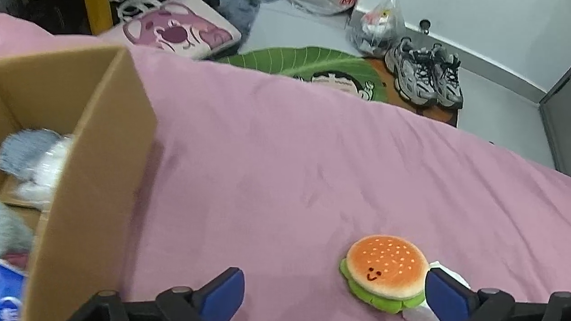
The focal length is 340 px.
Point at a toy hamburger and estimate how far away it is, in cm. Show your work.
Pixel: (383, 269)
Edge pixels: (369, 304), (404, 240)
Apparent size = sqrt((404 - 369)^2 + (304 - 240)^2) = 73 px
Actual size: about 4.9 cm
Depth = focal length * actual size / apparent size = 340 * 4.9 / 73 = 22.8 cm
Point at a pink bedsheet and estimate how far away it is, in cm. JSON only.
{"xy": [267, 175], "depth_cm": 25.4}
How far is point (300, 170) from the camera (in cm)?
26.4
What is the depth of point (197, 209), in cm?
22.7
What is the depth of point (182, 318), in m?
0.08
